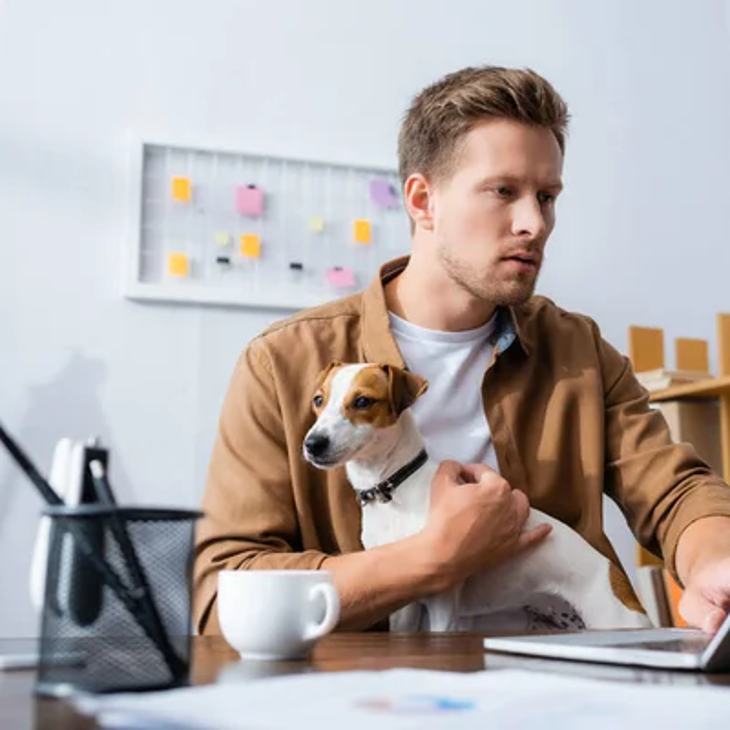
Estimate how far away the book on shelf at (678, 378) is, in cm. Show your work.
Edges: (641, 384), (707, 372)
Physical size ~ 17.8 cm
Apparent size = sqrt((707 - 641)**2 + (384 - 372)**2) = 67 px
Focal length ~ 1030 px
Depth = focal length * physical size / apparent size = 1030 * 17.8 / 67 = 273.6 cm
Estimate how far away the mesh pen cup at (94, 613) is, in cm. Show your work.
Edges: (118, 507), (117, 692)
Physical size ~ 9.4 cm
Apparent size = sqrt((118 - 117)**2 + (692 - 507)**2) = 185 px
Depth = focal length * physical size / apparent size = 1030 * 9.4 / 185 = 52.3 cm
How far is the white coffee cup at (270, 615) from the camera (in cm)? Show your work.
Edges: (216, 615), (339, 615)
Physical size ~ 8.1 cm
Apparent size = 339 - 216 = 123 px
Depth = focal length * physical size / apparent size = 1030 * 8.1 / 123 = 67.8 cm
